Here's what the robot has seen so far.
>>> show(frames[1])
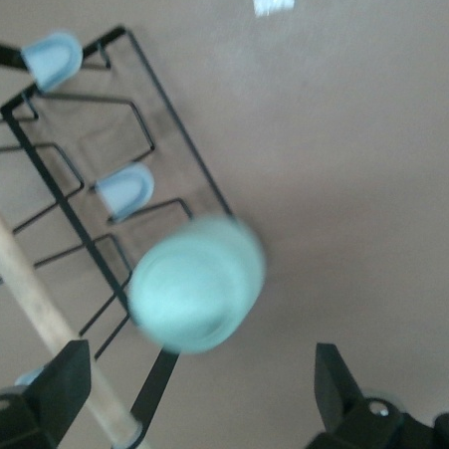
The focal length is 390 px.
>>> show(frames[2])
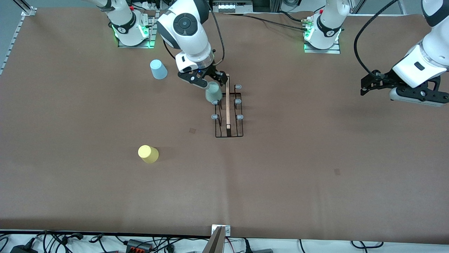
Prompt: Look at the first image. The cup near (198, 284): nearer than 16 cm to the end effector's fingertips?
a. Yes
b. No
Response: a. Yes

